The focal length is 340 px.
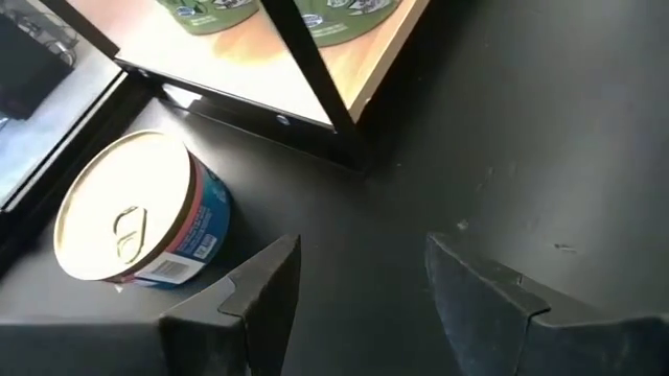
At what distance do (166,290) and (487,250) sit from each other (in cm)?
18.0

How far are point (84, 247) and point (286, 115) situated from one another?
5.05 inches

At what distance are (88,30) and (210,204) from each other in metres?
0.160

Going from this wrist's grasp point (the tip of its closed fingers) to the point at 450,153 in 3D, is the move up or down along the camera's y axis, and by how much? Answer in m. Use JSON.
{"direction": "up", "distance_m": 0.039}

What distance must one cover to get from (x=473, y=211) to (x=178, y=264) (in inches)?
6.11

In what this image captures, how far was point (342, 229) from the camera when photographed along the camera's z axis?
0.601 ft

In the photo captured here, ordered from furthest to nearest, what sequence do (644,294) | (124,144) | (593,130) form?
(124,144) → (593,130) → (644,294)

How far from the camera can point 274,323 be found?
0.075m

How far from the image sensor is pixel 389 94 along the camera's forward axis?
0.695 feet

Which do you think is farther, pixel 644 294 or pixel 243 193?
pixel 243 193

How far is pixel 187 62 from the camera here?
21.3cm

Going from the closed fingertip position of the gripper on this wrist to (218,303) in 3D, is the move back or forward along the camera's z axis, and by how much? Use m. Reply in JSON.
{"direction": "back", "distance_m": 0.048}

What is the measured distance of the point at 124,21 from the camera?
0.804 ft

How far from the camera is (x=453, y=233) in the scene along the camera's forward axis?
0.164 meters

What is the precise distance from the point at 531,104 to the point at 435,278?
0.434 ft

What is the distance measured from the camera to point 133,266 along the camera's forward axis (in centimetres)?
16.3

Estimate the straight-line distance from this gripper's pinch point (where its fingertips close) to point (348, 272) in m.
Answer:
0.067

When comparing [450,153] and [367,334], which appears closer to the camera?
[367,334]

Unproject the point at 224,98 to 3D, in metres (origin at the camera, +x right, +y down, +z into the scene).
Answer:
(-0.066, -0.054, 0.197)

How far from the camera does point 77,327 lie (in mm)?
34

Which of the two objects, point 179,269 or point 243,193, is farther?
point 243,193

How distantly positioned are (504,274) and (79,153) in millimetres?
322

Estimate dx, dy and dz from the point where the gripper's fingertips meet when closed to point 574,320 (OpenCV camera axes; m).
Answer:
(0.031, 0.003, -0.052)

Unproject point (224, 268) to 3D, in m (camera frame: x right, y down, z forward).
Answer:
(-0.065, 0.045, 0.195)

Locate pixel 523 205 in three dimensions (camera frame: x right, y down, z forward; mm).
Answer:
(88, 7, 159)

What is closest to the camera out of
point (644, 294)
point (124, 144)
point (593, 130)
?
point (644, 294)

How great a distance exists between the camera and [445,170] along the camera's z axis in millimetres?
179
